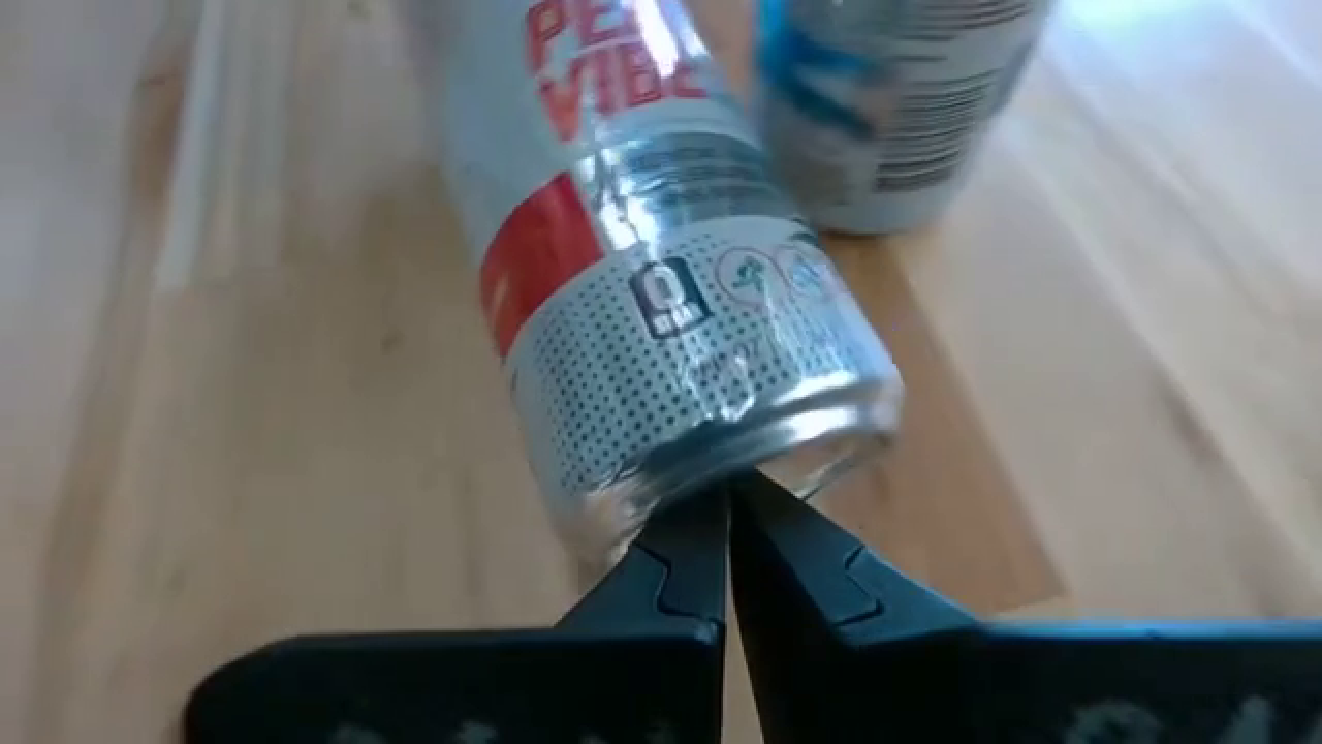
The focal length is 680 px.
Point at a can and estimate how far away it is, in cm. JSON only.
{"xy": [695, 358], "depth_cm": 9.2}
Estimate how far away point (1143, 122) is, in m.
0.183
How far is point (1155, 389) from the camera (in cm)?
14.3
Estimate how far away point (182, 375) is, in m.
0.153
